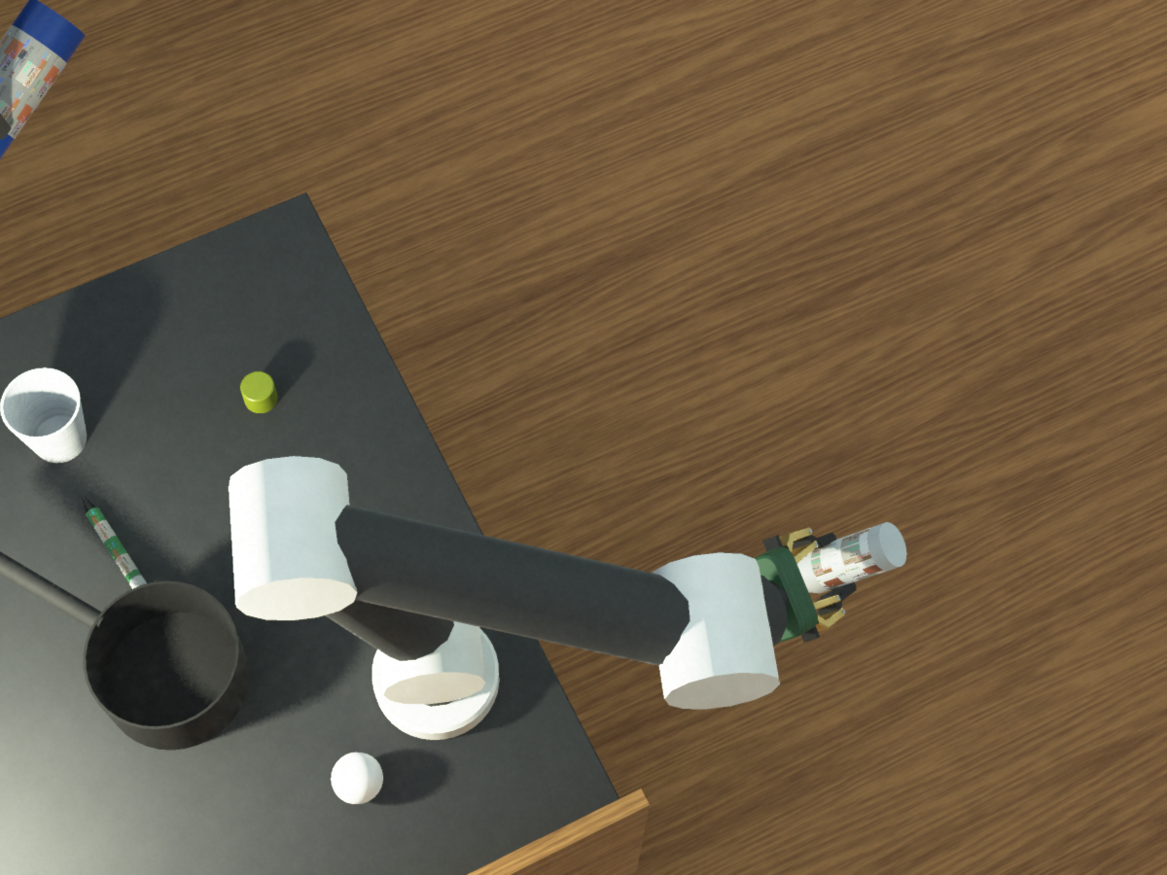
Prompt: How far is the pot at pixel (156, 658) from me, looking through this camera? (Unit: metres)
Response: 2.21

Prompt: Depth estimate for the marker at pixel (113, 544), please. (Unit: metres)
Response: 2.25

Prompt: Could you estimate how far the cup at pixel (46, 413) is from the camera? (Unit: metres)
Response: 2.32

